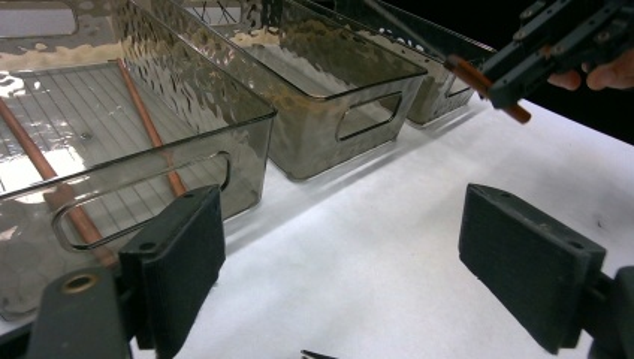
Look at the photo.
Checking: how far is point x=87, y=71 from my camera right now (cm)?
32.2 centimeters.

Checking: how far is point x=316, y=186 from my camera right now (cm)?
26.5 centimeters.

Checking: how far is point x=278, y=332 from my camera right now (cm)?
17.1 centimeters.

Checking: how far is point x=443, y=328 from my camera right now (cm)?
19.2 centimeters.

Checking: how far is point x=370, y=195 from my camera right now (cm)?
27.1 centimeters.

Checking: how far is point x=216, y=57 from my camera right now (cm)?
28.0 centimeters.

